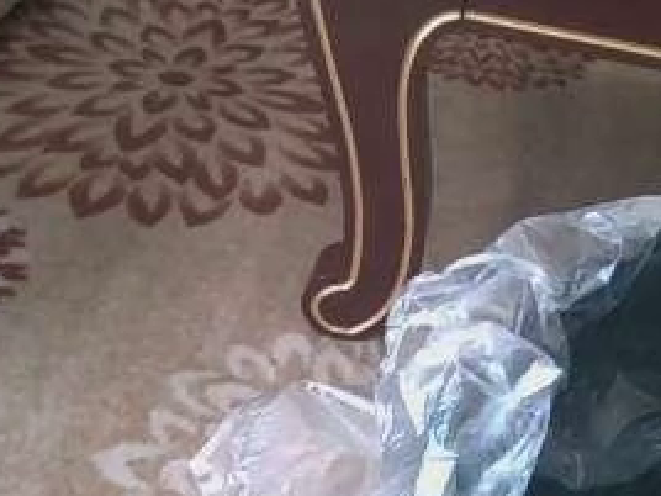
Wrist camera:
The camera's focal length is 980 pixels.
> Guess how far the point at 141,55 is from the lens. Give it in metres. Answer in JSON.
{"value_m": 1.248}
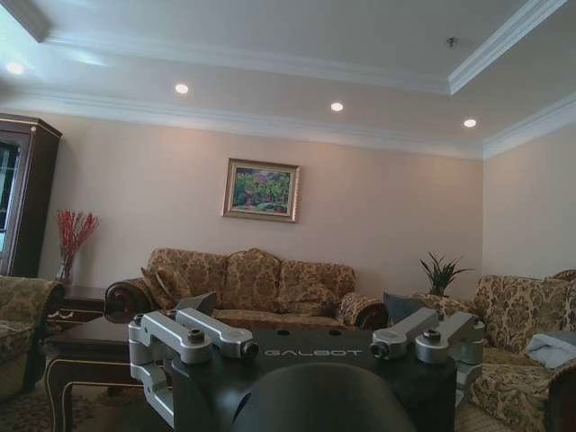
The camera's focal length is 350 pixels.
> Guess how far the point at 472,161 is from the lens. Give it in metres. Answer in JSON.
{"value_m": 4.206}
